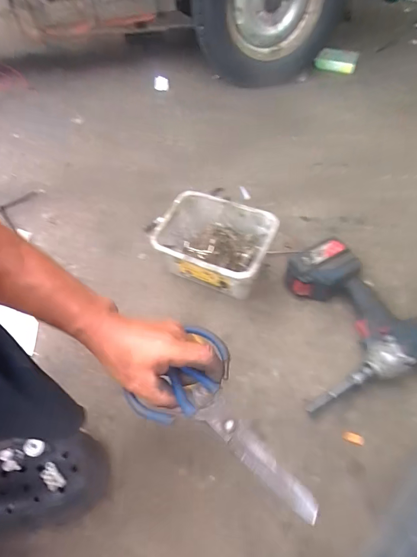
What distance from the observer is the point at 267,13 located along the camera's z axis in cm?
102.6

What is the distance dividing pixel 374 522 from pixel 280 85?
54.53 inches

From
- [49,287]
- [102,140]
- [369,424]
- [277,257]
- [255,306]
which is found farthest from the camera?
[102,140]

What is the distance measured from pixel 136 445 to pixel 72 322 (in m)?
0.228

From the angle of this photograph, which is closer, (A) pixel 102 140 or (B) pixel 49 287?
(B) pixel 49 287

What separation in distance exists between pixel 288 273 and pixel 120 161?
621 mm

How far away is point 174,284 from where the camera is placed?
25.37 inches

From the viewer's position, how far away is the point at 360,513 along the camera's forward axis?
413mm

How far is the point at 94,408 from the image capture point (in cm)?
51.0

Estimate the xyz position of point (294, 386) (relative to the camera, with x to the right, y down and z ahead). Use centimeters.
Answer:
(13.0, 16.2, 52.0)

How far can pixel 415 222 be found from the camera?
2.431 ft

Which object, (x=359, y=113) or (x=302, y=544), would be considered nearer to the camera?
(x=302, y=544)

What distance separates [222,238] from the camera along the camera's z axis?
1.999 ft

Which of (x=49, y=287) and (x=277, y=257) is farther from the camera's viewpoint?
(x=277, y=257)

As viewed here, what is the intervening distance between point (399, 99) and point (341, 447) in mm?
1034

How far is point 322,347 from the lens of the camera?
22.23 inches

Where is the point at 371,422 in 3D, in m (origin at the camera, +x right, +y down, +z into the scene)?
(0.230, 0.203, 0.490)

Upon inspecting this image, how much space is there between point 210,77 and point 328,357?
3.936 ft

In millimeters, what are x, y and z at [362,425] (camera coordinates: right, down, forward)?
(216, 206, 486)

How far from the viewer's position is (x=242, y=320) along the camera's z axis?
58.8 cm

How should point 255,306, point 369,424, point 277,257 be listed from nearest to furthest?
point 369,424, point 255,306, point 277,257

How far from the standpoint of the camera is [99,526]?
416 mm

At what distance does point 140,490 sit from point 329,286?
1.350 feet
